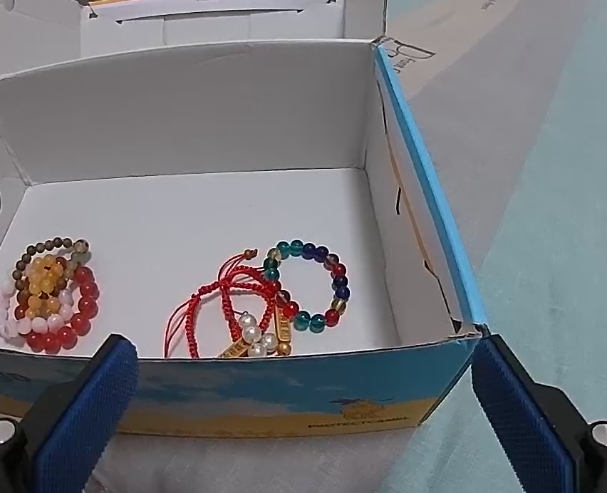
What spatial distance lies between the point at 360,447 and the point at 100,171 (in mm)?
314

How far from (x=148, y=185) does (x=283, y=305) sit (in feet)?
0.572

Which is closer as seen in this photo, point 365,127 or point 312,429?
point 312,429

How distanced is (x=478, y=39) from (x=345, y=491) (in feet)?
2.252

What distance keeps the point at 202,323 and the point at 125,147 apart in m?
0.174

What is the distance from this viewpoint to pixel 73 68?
0.286m

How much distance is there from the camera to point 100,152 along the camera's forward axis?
350 millimetres

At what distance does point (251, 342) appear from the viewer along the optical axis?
26.2cm

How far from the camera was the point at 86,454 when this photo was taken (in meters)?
0.078

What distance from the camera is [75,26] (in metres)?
0.458

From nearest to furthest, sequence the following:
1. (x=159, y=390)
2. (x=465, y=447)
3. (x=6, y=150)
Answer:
(x=159, y=390) < (x=465, y=447) < (x=6, y=150)

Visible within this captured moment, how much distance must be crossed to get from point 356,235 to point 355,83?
11.5 centimetres

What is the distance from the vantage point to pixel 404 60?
557mm

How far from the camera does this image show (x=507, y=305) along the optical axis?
28.5 centimetres

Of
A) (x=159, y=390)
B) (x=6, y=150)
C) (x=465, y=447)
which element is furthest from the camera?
(x=6, y=150)

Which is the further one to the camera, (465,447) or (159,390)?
(465,447)

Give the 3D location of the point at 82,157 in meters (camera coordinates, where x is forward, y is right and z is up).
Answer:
(0.352, -0.198, 0.077)

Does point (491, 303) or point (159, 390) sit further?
point (491, 303)

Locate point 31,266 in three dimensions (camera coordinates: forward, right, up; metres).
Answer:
(0.282, -0.202, -0.017)

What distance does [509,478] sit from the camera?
21.0 cm

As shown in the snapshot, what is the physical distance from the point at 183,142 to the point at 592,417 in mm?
371

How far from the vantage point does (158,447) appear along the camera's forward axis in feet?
0.755

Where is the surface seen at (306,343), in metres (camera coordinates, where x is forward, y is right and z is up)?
(0.273, 0.002, -0.061)
